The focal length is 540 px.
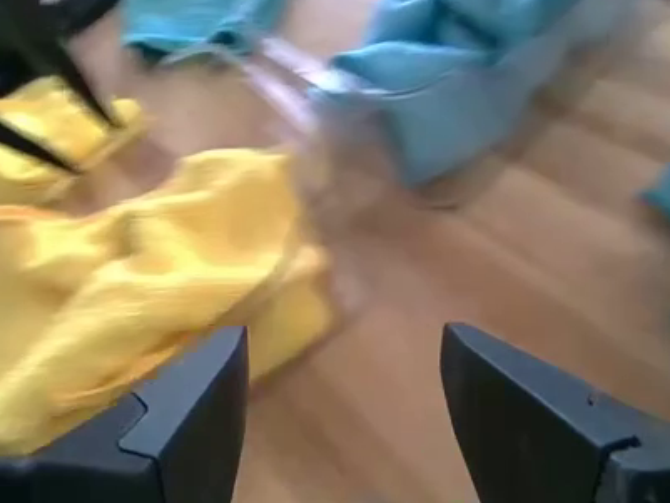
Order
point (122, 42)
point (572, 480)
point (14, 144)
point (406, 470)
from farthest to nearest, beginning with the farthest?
point (122, 42) > point (406, 470) > point (14, 144) > point (572, 480)

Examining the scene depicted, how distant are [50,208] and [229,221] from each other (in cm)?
25.5

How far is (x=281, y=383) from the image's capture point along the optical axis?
304 mm

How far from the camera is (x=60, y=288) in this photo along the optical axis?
275mm

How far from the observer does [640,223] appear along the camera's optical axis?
0.969ft

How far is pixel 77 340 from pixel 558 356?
225 mm

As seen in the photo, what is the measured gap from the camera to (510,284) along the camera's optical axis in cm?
29.8

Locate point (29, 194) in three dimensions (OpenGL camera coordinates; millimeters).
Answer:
(-261, 48, -443)

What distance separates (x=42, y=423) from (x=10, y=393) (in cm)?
1.9

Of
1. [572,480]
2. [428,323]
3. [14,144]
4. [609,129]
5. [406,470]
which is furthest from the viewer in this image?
[609,129]

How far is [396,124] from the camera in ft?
0.986

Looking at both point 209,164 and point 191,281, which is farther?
point 209,164

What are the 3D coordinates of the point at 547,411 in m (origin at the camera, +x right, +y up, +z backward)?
(0.027, -0.021, -0.071)

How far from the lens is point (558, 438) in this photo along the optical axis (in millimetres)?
68

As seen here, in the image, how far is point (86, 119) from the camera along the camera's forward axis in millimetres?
471

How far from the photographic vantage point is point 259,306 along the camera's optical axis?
0.853 ft

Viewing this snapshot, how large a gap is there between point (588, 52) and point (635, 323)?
195 millimetres

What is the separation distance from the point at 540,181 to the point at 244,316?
0.193 metres

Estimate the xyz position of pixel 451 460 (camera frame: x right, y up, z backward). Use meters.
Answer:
(0.055, -0.098, -0.258)

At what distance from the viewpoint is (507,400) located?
8.0 centimetres

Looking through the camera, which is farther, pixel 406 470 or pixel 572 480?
pixel 406 470

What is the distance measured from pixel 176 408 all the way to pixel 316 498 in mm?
222

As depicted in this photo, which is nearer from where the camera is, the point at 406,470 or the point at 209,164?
the point at 406,470
